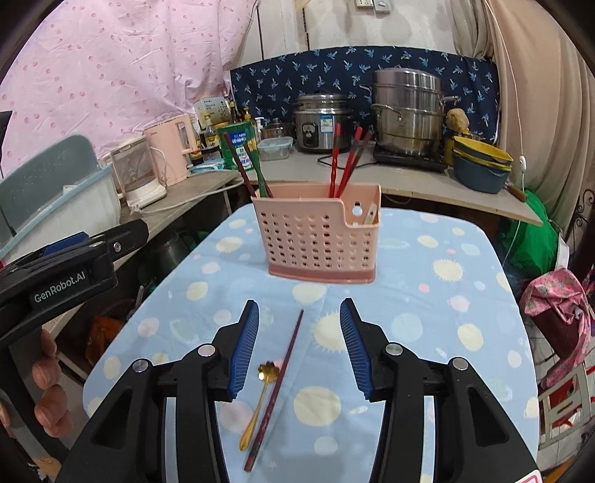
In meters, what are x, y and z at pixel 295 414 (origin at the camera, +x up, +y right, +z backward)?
(-0.185, -0.004, -0.210)

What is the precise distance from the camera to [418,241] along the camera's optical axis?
434 millimetres

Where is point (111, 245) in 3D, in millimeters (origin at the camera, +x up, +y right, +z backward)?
(3, -102, -94)

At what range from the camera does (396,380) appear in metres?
0.060

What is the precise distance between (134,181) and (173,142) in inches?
8.67

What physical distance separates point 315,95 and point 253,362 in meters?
0.920

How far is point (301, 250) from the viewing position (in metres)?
0.356

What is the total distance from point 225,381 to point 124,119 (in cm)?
98.7

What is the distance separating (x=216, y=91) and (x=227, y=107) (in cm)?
12.8

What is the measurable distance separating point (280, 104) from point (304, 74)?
23.4cm

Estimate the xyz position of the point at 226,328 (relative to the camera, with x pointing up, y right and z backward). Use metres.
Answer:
(-0.034, -0.031, -0.092)

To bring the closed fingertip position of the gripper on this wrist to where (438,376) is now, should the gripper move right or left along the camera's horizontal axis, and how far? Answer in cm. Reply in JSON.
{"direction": "right", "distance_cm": 4.9}

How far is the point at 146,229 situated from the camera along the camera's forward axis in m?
0.129

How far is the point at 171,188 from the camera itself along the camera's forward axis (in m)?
0.706

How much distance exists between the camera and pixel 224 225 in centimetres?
58.0

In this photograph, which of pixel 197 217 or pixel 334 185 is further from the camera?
pixel 197 217

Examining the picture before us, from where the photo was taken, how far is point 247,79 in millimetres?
1036

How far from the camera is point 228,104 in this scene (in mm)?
1130

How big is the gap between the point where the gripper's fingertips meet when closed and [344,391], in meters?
0.169

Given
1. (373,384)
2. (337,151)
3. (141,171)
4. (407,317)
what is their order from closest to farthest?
(373,384) → (407,317) → (337,151) → (141,171)

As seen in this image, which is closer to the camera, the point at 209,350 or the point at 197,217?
the point at 209,350

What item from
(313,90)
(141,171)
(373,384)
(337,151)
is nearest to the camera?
(373,384)

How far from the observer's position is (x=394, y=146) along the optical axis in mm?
718

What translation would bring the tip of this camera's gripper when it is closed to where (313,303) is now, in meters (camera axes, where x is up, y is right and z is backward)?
(-0.045, 0.020, -0.214)

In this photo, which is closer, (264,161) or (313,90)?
(264,161)

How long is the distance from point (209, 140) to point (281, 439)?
1.138 meters

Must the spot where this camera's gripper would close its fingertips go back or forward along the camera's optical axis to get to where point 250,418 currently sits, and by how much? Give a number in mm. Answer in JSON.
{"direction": "forward", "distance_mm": 79}
